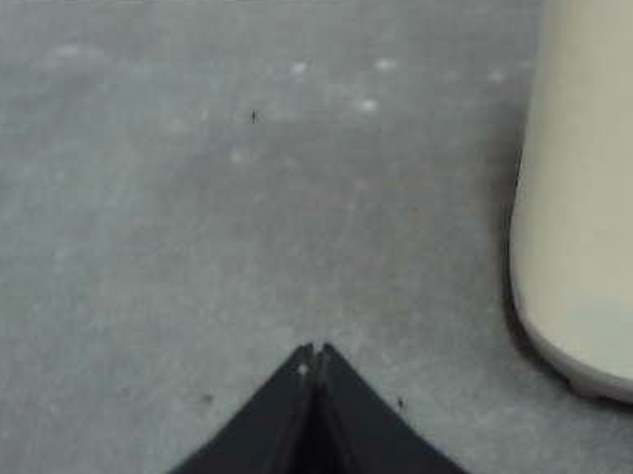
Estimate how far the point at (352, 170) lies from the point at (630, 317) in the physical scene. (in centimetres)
20.5 centimetres
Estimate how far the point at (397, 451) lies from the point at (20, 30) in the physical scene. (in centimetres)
62.9 centimetres
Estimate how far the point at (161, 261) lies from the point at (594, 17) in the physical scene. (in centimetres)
22.0 centimetres
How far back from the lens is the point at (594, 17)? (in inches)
8.1 inches
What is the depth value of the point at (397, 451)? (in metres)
0.093 metres
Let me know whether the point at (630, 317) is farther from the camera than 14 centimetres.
yes
